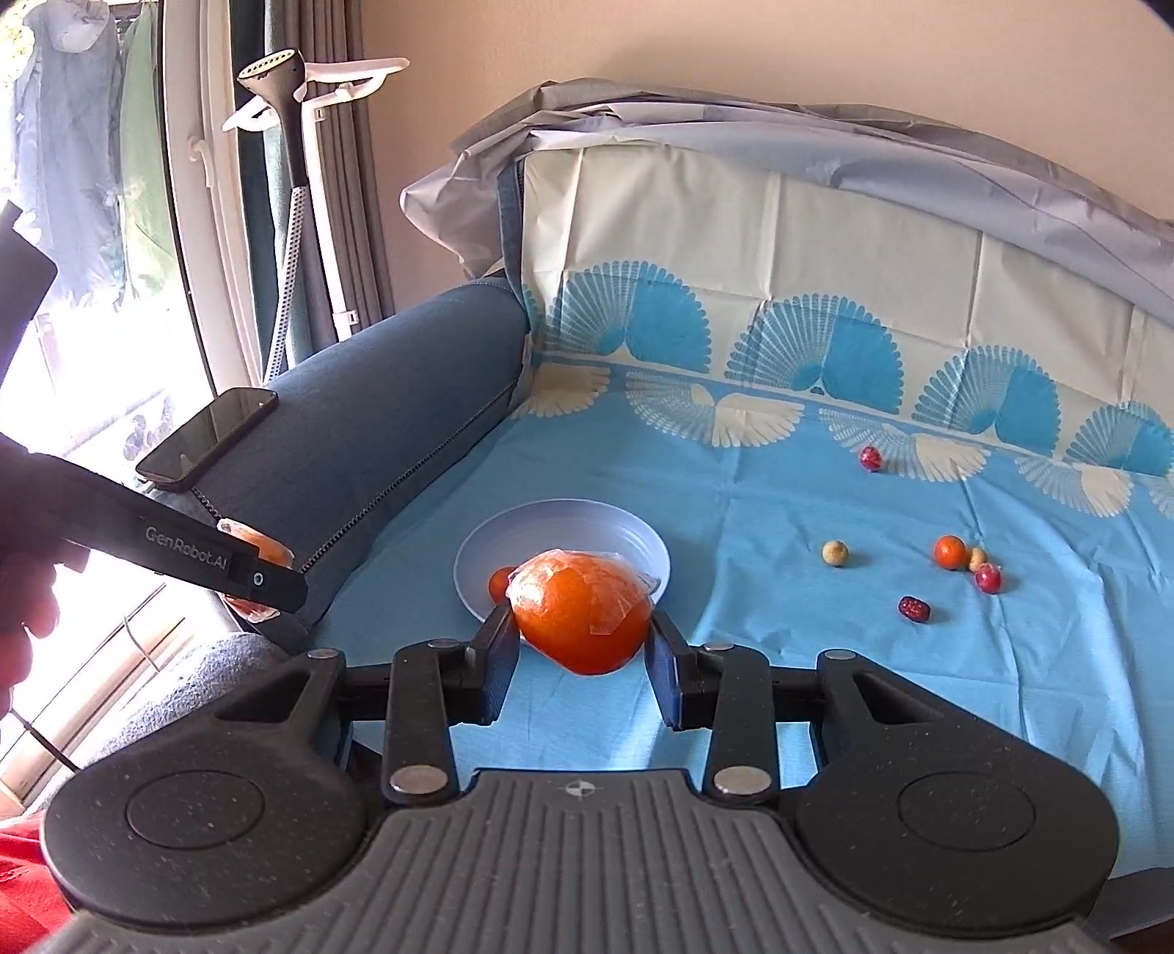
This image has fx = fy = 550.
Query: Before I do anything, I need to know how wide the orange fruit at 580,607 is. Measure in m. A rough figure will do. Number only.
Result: 0.04
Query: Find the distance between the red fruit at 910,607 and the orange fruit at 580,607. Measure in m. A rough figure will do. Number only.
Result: 0.44
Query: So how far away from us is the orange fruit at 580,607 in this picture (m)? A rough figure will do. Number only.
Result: 0.13
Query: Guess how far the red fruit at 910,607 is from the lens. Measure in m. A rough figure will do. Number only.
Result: 0.44
